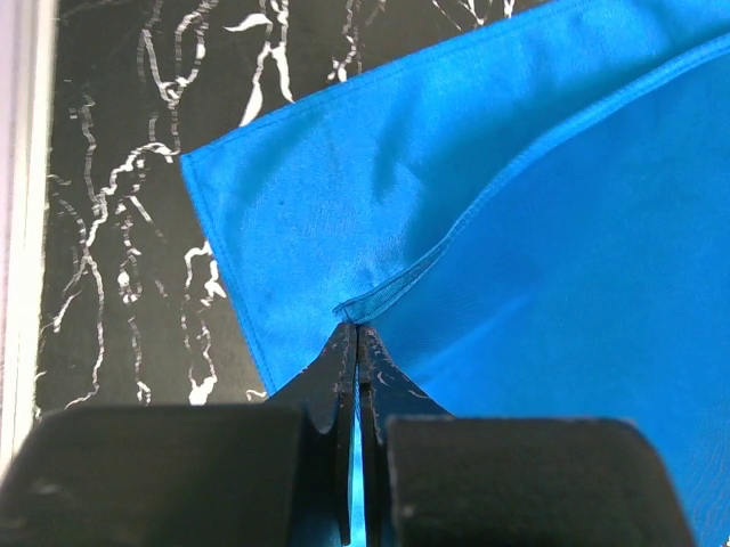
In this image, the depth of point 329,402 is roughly 82 mm.
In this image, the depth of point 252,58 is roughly 233 mm.
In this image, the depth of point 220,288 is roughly 260 mm.
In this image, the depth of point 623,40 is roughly 212 mm.
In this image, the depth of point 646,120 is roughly 222 mm.
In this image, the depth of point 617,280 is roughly 241 mm.
